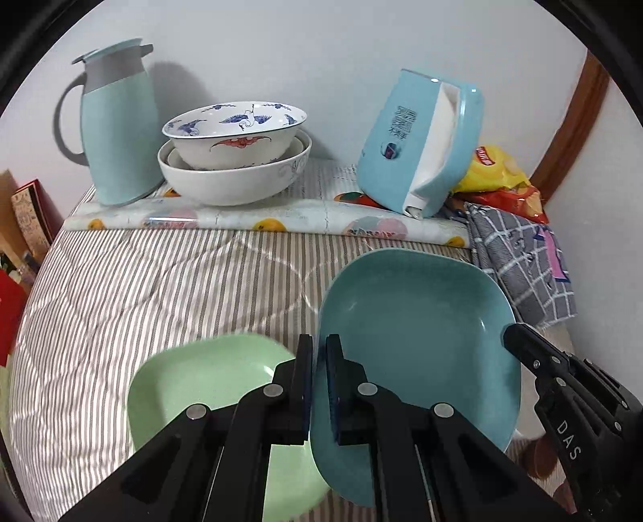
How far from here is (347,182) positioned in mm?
363

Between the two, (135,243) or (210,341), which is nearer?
(210,341)

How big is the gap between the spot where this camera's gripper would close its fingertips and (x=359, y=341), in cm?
2.7

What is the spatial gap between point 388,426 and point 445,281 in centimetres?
12.1

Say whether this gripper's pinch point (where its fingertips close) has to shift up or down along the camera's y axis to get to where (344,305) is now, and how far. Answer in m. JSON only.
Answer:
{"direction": "up", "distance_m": 0.020}

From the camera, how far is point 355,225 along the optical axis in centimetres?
27.8

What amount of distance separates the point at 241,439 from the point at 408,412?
5.2 centimetres

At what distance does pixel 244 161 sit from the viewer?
227 millimetres

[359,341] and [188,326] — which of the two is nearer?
[359,341]

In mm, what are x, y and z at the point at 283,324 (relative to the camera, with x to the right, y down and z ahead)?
(-31, 41, 221)

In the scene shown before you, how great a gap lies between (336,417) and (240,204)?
24.7 cm

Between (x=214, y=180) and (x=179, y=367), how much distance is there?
0.173 meters

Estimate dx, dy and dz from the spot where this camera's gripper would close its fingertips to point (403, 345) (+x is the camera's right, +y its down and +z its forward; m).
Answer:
(0.055, 0.007, 0.016)

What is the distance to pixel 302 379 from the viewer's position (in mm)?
85

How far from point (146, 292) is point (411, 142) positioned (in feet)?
1.126

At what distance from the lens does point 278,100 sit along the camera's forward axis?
0.310m

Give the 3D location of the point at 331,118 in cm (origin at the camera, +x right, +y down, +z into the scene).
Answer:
(2.3, -26.6, 34.6)

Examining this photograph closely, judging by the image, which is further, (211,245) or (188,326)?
(211,245)

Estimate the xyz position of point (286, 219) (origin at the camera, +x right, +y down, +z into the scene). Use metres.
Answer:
(-0.034, -0.067, 0.267)

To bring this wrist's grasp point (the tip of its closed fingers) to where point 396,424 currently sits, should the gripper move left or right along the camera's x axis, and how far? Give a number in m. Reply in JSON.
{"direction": "right", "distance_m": 0.024}

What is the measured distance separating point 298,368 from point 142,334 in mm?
189

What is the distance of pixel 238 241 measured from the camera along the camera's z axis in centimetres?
26.5

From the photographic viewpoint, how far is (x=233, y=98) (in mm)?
294

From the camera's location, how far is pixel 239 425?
6.0cm

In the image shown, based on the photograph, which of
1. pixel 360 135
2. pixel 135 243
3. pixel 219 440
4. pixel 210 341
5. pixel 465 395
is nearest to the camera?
pixel 219 440

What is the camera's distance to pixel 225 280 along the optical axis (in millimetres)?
238

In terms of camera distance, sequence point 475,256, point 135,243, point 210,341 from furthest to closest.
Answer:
point 475,256, point 135,243, point 210,341
